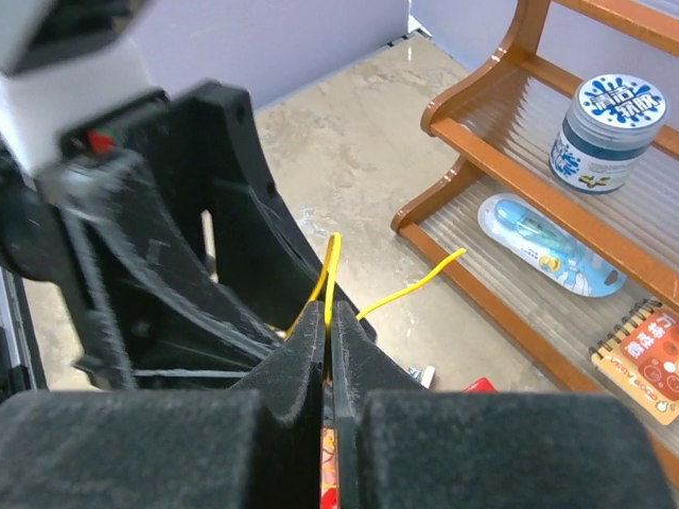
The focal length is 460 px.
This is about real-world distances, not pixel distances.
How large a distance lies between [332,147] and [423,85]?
0.181 metres

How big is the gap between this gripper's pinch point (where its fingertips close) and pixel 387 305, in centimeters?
37.6

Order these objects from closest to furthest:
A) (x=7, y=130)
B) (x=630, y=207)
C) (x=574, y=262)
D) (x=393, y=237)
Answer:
(x=7, y=130) → (x=630, y=207) → (x=574, y=262) → (x=393, y=237)

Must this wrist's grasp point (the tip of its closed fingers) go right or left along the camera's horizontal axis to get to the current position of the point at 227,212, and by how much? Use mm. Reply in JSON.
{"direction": "left", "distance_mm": 41}

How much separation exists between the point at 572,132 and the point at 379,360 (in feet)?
1.086

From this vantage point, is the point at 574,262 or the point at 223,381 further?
the point at 574,262

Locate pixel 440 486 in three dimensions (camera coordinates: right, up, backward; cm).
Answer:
(0.7, -1.5, -3.0)

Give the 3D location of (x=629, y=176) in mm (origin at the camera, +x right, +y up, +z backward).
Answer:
(233, 63, -372)

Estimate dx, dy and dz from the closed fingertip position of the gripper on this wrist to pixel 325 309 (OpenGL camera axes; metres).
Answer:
(0.000, 0.002, 0.017)

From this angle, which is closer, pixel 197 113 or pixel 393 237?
pixel 197 113

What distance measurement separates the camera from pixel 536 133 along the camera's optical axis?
0.428 m

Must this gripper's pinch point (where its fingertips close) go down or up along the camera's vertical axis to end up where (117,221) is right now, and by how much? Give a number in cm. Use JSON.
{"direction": "up", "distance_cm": 2.7}

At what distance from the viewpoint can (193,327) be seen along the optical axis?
15.7 centimetres

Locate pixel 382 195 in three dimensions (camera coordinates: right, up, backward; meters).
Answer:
(0.056, 0.076, -0.603)

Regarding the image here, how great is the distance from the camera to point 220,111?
0.534 ft

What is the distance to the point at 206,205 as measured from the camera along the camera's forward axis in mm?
187

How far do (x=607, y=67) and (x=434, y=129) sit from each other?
6.98 inches

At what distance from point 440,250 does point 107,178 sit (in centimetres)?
44.0

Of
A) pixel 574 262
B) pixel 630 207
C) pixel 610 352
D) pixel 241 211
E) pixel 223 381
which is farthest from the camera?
pixel 574 262

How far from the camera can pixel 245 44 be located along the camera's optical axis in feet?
2.232

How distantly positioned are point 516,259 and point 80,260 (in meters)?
0.480

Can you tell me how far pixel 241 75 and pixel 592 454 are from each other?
0.762m

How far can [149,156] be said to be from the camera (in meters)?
0.153

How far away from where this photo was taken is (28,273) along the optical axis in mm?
170

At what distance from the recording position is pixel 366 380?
0.083 meters

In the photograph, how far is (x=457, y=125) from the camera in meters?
0.434
